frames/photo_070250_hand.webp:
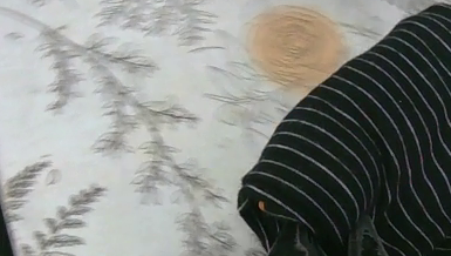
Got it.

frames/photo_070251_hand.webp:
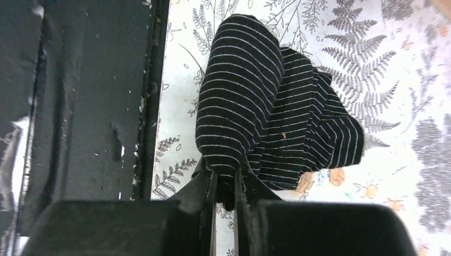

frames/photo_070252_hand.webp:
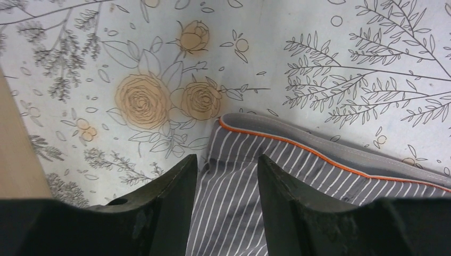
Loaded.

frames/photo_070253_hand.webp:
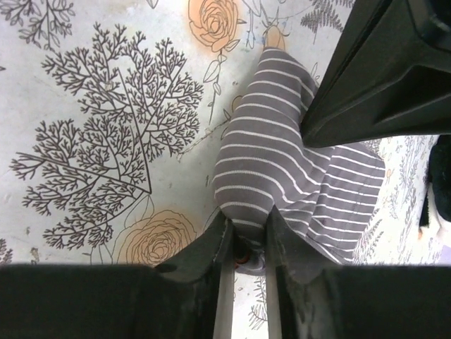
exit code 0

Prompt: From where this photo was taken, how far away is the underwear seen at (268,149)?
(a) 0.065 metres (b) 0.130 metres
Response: b

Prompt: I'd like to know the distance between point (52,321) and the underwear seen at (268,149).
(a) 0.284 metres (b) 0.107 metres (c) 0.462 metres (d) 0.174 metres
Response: b

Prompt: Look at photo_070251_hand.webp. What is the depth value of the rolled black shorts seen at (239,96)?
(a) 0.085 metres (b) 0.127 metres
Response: b

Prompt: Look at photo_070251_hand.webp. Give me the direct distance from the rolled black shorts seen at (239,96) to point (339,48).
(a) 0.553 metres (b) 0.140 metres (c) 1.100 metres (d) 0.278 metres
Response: b

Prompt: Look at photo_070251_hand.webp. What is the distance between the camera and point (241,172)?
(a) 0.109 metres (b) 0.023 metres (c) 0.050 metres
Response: a

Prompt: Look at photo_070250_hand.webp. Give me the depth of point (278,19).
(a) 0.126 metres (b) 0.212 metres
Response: b

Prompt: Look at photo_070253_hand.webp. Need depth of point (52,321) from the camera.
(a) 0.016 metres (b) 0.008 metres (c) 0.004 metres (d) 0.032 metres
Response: d

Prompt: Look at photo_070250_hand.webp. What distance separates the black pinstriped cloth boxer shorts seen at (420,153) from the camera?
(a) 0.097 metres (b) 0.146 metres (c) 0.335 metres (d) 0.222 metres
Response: b

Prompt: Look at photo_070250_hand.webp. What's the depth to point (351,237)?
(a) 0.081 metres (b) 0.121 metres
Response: b

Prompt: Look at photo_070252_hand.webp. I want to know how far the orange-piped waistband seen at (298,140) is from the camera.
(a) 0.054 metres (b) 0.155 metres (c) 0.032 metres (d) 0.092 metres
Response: b

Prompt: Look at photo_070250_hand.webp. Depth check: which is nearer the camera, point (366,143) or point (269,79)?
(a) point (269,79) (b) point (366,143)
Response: b

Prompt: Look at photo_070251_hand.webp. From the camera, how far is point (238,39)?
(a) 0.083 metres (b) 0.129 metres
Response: b

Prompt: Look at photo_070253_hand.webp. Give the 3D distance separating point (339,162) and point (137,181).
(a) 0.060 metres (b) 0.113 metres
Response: b

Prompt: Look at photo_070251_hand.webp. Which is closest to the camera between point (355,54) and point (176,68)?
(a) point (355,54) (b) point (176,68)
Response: b

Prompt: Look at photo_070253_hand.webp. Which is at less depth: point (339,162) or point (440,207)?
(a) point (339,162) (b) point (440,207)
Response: a

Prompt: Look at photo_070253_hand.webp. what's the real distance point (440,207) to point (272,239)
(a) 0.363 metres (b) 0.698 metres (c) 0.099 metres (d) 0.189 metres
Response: a

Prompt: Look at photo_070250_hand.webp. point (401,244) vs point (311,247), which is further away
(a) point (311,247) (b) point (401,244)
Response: b

